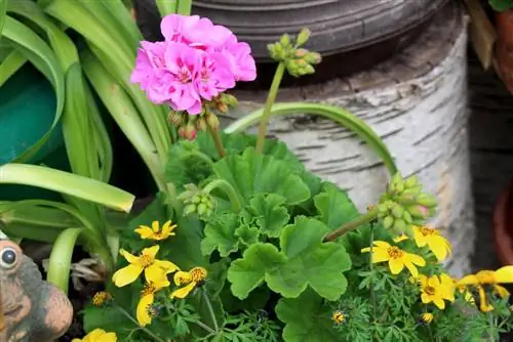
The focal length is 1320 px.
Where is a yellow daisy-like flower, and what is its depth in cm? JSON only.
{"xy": [142, 266], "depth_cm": 98.9}
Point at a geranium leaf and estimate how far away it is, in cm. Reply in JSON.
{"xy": [262, 176], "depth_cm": 105.6}
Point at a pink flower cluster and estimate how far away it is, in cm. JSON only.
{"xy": [192, 62], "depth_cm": 94.9}
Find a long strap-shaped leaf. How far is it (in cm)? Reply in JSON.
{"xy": [329, 115], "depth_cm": 114.5}
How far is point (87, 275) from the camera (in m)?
1.106
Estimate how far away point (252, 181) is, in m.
1.059
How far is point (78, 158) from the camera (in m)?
1.104
